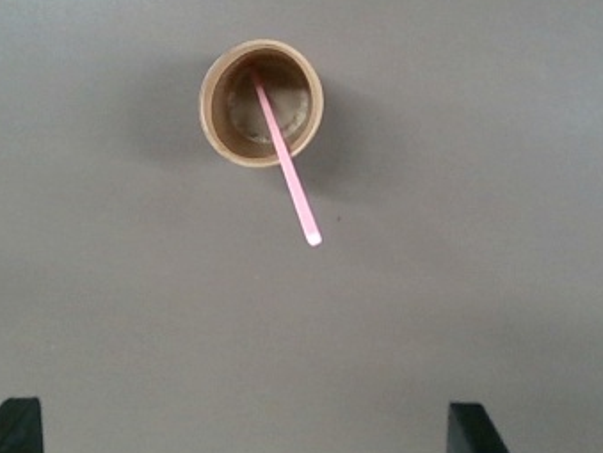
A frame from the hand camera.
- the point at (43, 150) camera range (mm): 572
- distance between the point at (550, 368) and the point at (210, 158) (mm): 344
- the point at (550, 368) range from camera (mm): 608
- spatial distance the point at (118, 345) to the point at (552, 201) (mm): 391
